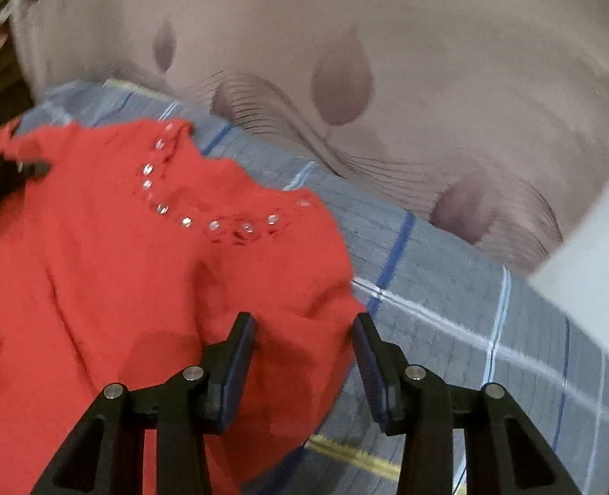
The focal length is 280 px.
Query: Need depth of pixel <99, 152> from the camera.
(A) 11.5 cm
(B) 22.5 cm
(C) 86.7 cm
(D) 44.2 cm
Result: B
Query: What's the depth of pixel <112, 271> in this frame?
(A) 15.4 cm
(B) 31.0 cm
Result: A
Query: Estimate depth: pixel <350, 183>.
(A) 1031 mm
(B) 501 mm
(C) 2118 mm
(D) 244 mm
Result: D
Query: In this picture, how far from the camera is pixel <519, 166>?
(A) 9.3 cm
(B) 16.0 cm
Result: B
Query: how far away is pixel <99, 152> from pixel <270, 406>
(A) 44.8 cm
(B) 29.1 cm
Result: B
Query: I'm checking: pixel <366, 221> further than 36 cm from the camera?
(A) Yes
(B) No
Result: B
